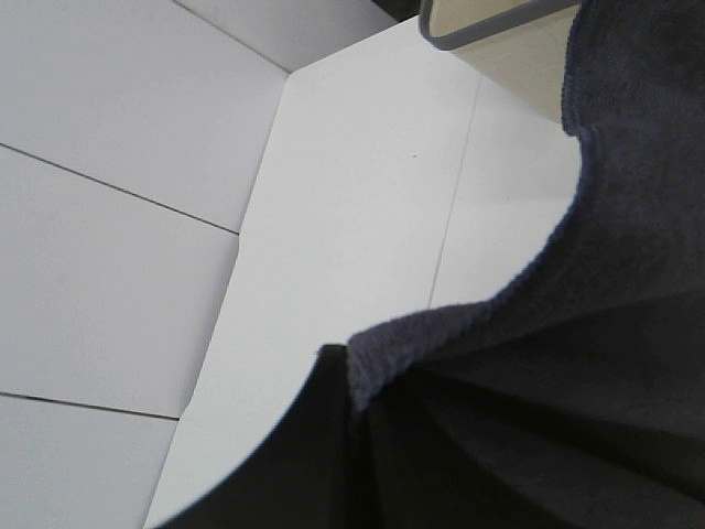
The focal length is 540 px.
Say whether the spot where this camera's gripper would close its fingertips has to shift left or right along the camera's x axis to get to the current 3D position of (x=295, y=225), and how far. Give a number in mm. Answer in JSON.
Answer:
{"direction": "left", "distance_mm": 103}

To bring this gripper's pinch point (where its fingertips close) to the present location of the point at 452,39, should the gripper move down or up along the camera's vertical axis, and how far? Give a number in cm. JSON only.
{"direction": "up", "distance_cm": 21.8}

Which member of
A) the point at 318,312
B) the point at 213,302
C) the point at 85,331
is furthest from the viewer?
the point at 213,302

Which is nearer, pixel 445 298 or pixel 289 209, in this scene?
pixel 445 298

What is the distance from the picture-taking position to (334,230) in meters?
0.921

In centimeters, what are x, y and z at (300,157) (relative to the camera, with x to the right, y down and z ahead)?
(-10.2, -16.9, 110.0)

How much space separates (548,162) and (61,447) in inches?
37.28

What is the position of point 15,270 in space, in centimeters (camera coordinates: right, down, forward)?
(-57.1, 5.1, 93.7)

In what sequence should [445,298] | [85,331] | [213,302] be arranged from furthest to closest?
[213,302] → [85,331] → [445,298]

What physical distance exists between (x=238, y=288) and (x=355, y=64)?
0.504 m

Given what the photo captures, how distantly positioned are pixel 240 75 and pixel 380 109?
402 mm

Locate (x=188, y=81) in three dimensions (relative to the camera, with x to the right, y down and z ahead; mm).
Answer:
(-327, -323, 1108)

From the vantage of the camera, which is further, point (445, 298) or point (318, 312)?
point (318, 312)

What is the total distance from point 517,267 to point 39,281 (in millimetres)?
809

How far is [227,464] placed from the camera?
939 mm

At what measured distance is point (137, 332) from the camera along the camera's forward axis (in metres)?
1.064

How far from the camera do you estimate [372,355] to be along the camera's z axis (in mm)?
108

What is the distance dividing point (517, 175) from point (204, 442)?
2.456 ft

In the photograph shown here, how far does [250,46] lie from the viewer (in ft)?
3.932

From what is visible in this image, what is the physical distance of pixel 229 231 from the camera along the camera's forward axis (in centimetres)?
117.7

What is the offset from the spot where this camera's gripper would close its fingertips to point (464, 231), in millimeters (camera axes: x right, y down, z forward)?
(146, -43, 577)

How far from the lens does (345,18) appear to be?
53.67 inches

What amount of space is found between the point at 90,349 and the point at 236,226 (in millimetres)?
370

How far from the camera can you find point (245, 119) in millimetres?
1192

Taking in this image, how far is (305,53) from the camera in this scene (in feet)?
4.199

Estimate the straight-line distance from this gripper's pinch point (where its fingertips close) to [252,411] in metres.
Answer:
0.869

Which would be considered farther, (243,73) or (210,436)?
(243,73)
